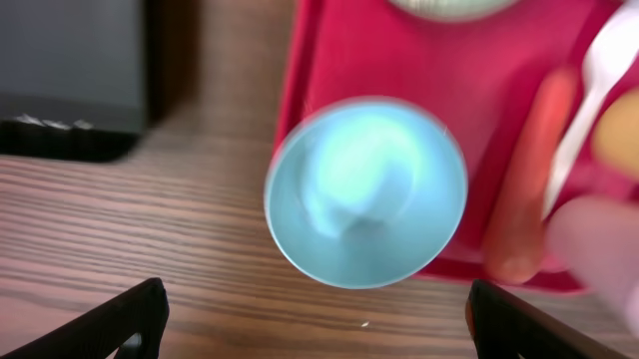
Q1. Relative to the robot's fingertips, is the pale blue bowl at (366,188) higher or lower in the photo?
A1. higher

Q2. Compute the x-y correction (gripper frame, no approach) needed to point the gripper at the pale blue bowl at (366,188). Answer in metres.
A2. 0.035 meters right; 0.037 meters down

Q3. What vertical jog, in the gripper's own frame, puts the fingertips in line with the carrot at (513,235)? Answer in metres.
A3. 0.062 meters down

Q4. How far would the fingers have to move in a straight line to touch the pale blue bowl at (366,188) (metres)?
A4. ~0.147 meters

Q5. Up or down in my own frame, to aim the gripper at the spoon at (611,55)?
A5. up

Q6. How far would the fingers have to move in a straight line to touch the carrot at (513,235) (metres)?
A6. ~0.189 meters

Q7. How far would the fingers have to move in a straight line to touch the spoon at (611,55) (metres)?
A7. ~0.251 meters

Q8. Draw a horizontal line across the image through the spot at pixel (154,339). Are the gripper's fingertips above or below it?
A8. above

